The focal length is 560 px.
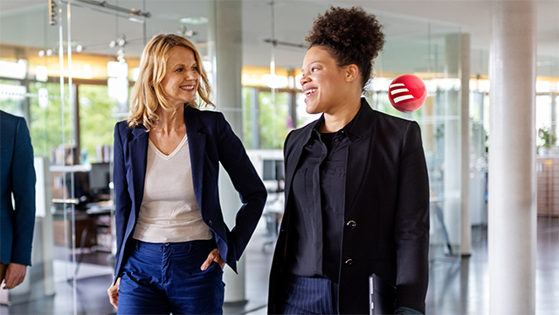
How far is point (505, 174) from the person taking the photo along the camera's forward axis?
475cm

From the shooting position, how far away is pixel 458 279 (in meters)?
6.50

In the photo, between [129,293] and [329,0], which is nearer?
[129,293]

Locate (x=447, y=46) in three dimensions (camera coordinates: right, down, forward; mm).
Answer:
(2199, -1445, 7270)

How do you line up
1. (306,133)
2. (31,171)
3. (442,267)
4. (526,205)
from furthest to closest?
(442,267) > (526,205) > (31,171) > (306,133)

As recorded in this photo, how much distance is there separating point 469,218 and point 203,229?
6653 mm

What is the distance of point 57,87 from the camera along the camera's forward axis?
4773mm

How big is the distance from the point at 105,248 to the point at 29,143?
6.54 m

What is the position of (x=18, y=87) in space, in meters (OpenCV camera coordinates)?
(-2.25, -0.60, 4.80)

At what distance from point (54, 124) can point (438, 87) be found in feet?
15.3

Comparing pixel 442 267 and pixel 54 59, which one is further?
pixel 442 267

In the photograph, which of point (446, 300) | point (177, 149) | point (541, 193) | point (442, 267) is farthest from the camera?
point (541, 193)

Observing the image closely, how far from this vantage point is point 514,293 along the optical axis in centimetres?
476

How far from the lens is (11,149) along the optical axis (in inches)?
96.0

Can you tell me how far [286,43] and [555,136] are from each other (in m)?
4.91

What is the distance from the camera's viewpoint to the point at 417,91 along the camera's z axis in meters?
2.19

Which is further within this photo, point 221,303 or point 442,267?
point 442,267

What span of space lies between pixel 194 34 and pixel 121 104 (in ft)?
4.68

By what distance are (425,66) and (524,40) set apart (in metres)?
2.34

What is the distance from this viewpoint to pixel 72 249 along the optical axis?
4773 mm

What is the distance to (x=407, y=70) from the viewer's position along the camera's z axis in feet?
21.8

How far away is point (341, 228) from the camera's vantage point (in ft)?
5.10

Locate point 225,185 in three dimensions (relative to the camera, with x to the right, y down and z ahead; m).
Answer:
(-0.51, 0.27, 5.25)
